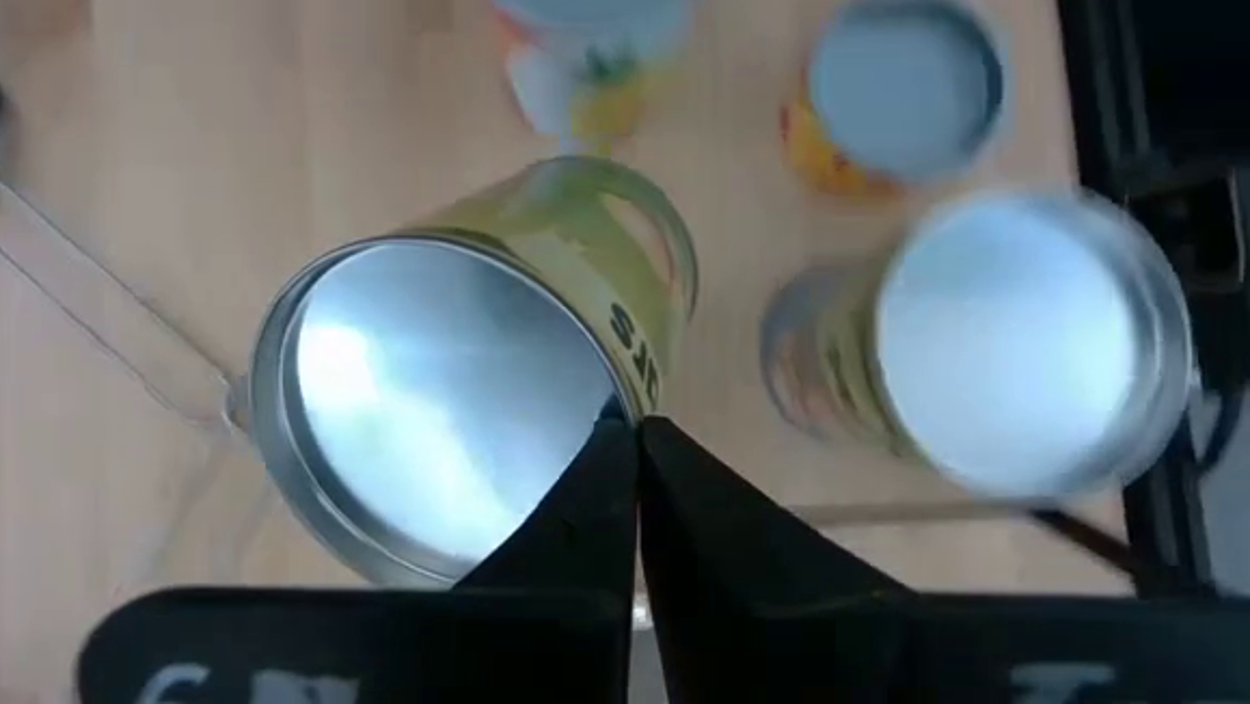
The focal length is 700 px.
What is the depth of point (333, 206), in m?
0.301
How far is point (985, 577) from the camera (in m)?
0.285
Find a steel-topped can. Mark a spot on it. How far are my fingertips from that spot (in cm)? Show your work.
Where the fingertips would meet: at (630, 444), depth ~ 11.0 cm
Steel-topped can: at (983, 348), depth ~ 15.0 cm
Ahead = object depth - fingertip depth = 15.0 - 11.0 = 4.0 cm
Right of the fingertips ~ 8.0 cm
Down from the fingertips ~ -1.3 cm
Straight-line distance = sqrt(ahead**2 + right**2 + down**2) = sqrt(4.0**2 + 8.0**2 + (-1.3)**2) = 9.0 cm
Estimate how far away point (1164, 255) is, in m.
0.264
